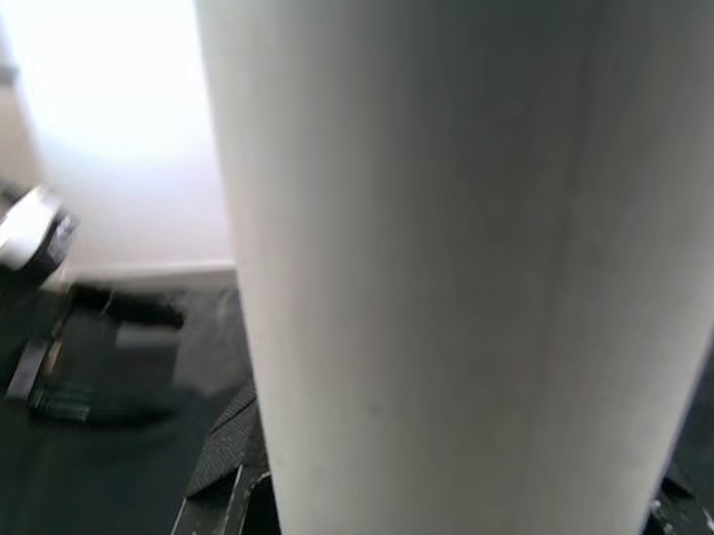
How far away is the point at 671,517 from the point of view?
6.1cm

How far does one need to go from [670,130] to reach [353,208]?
0.090 ft

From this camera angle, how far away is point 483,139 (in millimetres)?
41

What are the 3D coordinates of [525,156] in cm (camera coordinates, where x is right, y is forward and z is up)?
(1.4, 4.1, 0.9)

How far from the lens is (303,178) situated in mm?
47

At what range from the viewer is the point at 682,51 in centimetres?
3.9

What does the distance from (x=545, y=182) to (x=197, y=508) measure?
5.6cm

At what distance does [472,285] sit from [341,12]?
1.01 inches

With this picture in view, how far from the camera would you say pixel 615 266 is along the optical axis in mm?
45

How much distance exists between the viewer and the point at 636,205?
4.3 cm

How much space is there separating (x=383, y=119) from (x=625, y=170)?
21 millimetres

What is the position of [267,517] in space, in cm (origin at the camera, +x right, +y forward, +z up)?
(-1.1, 6.3, -3.2)

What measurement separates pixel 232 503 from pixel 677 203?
58 mm

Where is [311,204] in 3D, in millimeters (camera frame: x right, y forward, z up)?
(-4, 48, 6)

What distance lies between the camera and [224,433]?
0.07m

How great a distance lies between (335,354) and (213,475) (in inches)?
1.07

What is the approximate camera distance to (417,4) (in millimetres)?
38

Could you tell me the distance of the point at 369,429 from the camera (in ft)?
0.18
